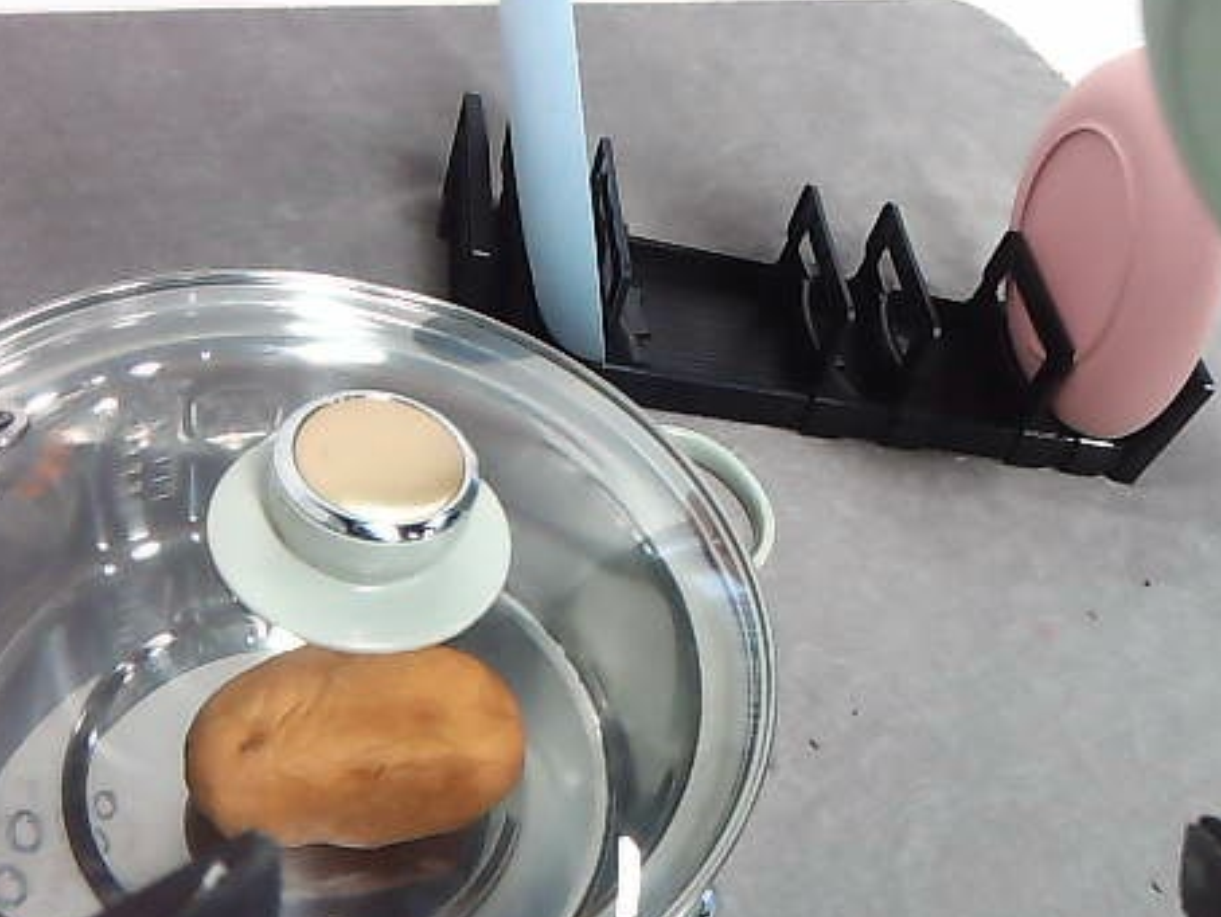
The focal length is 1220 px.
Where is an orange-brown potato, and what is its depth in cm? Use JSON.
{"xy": [359, 746], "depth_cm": 34.8}
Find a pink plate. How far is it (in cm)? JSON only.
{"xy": [1106, 254], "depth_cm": 61.2}
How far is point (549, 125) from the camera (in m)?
0.467
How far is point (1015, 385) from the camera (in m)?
0.694
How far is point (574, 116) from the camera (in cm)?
47.0
